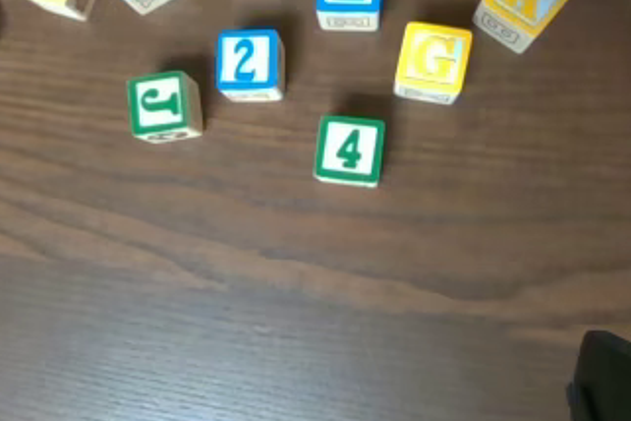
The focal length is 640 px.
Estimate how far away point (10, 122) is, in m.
0.37
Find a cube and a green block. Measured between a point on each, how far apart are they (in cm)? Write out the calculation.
Cube: pixel (166, 113), depth ≈ 32.2 cm
Green block: pixel (348, 136), depth ≈ 30.2 cm
Offset in the image plane ≈ 8.9 cm
Depth offset = 32.2 - 30.2 = 2.0 cm
Straight-line distance = sqrt(offset in the image plane^2 + depth offset^2) = sqrt(8.9^2 + 2.0^2) = 9.1 cm
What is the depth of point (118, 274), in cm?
35.2
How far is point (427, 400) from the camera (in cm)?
31.3
